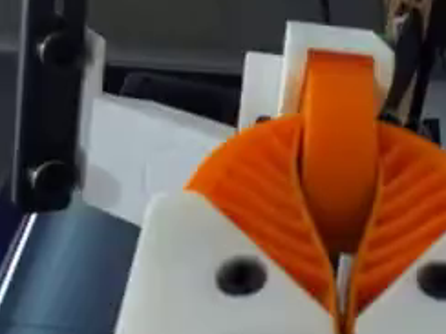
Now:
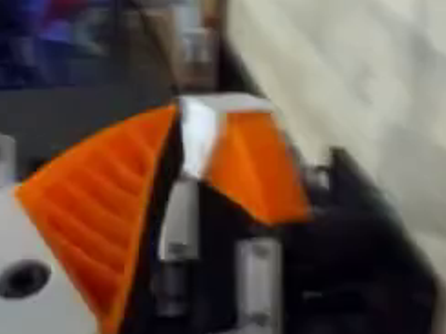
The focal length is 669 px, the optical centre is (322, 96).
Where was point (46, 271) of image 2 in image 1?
on the gripper
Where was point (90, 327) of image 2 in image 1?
on the gripper
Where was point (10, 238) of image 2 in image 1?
on the gripper
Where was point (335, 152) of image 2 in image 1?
out of view
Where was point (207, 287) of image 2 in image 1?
hidden
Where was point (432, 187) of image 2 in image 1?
out of view
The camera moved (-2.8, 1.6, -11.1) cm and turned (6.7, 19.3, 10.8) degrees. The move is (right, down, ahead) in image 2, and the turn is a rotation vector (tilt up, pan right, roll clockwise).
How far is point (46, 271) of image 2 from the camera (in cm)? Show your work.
Match in image 1: it moves with the camera, so can't triangulate
Estimated depth ≈ 11.8 cm
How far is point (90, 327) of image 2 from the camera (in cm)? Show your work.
Match in image 1: it moves with the camera, so can't triangulate
Estimated depth ≈ 10.7 cm
